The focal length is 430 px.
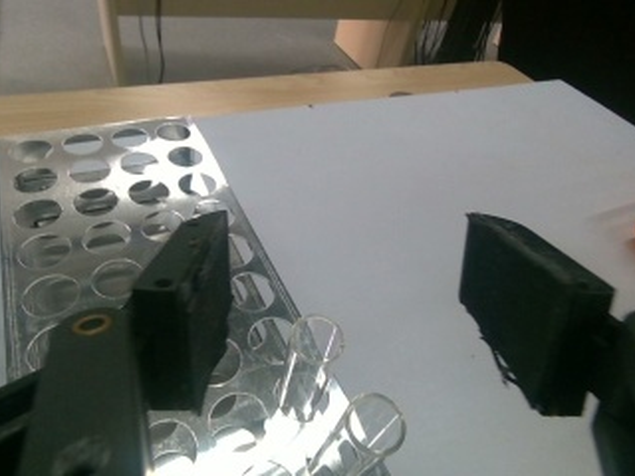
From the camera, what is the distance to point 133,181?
20.6 centimetres

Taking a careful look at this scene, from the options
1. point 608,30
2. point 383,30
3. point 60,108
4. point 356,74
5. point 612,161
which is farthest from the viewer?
point 383,30

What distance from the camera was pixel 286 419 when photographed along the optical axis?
14.1 centimetres

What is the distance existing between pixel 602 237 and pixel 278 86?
355mm

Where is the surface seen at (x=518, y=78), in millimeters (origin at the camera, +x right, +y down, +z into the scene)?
(292, -232, 633)

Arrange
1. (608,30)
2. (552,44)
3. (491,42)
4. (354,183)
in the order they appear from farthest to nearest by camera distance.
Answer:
(491,42) > (552,44) > (608,30) > (354,183)

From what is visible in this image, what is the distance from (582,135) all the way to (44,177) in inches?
21.01

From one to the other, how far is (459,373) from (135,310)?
8.81 inches

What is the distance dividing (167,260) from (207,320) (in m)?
0.013

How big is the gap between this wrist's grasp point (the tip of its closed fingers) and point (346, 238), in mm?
200

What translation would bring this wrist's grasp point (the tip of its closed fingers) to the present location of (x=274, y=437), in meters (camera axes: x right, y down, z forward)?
(-0.020, 0.061, 0.024)

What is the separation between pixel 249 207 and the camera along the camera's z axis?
315mm

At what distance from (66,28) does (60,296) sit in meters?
2.310

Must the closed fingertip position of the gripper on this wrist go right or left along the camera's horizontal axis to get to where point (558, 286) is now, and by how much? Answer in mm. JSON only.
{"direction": "right", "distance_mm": 34}

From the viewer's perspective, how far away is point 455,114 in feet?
1.574

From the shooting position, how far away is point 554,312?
0.240 feet

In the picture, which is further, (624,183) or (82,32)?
(82,32)

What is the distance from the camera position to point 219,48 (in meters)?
2.012

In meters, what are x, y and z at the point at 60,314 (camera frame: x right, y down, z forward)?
(-0.093, 0.028, 0.152)

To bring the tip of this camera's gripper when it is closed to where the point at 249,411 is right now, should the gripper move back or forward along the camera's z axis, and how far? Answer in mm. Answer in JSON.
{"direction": "forward", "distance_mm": 28}

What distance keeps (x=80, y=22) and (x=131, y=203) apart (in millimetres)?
2336

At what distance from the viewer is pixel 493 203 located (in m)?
0.376

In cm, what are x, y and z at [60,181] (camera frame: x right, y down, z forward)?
(-12.1, -2.7, 19.8)

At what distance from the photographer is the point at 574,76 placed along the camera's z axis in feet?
3.861

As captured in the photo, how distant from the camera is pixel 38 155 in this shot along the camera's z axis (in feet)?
0.682

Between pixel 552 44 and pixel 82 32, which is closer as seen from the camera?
pixel 552 44

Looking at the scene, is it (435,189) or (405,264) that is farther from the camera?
(435,189)
